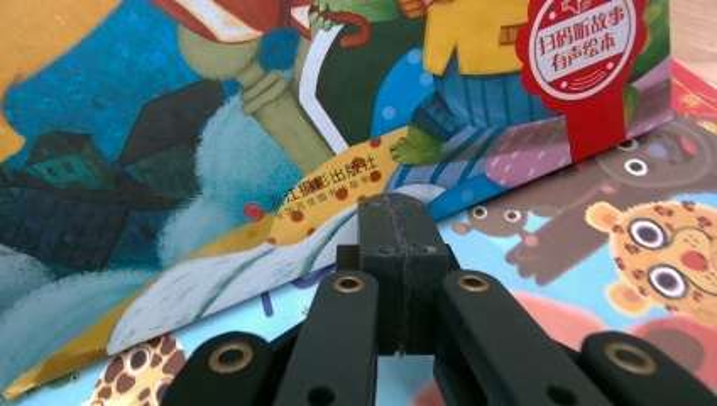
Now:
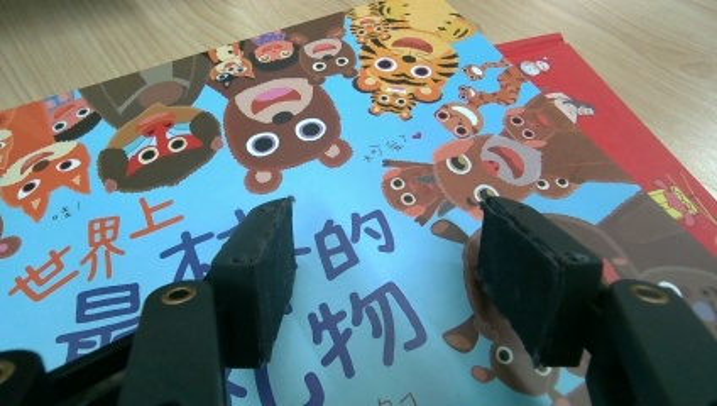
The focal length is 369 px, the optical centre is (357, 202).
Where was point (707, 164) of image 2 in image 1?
[682, 40]
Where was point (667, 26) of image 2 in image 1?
out of view
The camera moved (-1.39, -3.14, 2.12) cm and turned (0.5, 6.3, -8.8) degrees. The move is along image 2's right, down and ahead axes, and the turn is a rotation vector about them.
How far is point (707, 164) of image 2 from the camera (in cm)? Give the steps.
In image 1: (682, 40)
Lens distortion: small
With the camera's turn undone = (682, 40) rotated by (-0.5, -6.3, 8.8) degrees = (633, 102)
Parallax in x = 633 - 707 = -74 px
Pixels from centre = 633 - 357 = 276 px
Depth = (focal length * move right - pixels from centre * move ahead) / parallax = (369 * (-1.39) - 276 * 2.12) / (-74) = (-512.91 - 585.12) / (-74) = -1098.03 / (-74) = 14.8 cm
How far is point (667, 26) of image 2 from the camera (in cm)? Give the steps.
In image 1: out of view, so can't triangulate
Depth: about 19.7 cm
